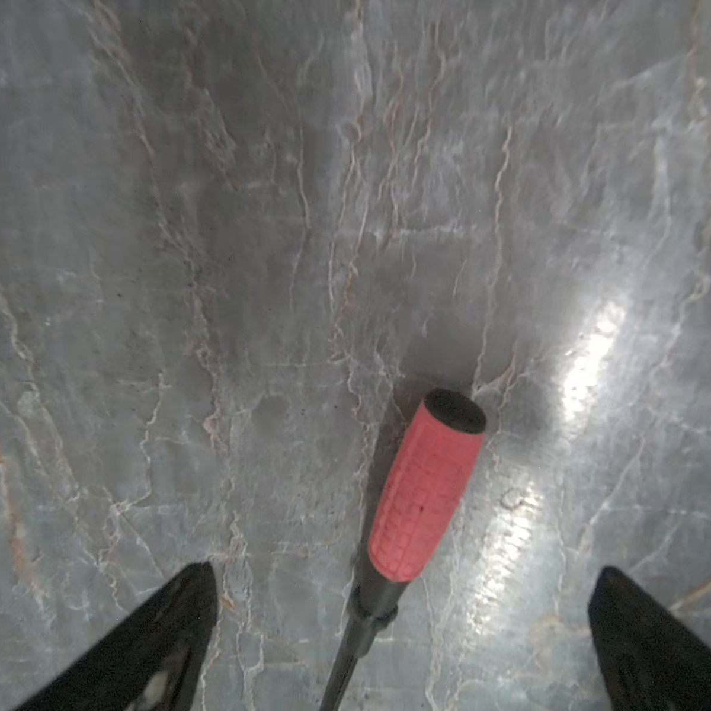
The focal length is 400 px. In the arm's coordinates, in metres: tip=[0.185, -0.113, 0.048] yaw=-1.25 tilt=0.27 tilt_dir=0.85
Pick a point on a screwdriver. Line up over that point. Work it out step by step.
Screwdriver: pixel (437, 452)
Spot straight below the gripper: (411, 520)
Offset right in the picture ≈ 0.007 m
Offset up in the picture ≈ 0.021 m
Picture right, in the arm's axes = (cos(yaw), sin(yaw)) = (cos(-1.25), sin(-1.25)) = (0.315, -0.949)
Picture up, in the arm's axes = (-sin(yaw), cos(yaw)) = (0.949, 0.315)
Move = offset right × picture right + offset up × picture up = 0.007 × (0.315, -0.949) + 0.021 × (0.949, 0.315) = (0.022, 0.000) m
Target = tip + move = (0.185, -0.113) + (0.022, 0.000) = (0.207, -0.113) m
Distance to move = √(0.022² + 0.000²) = 0.022 m
Lined up before moving (within 0.02 m)? 0.022 ≥ 0.02, so no
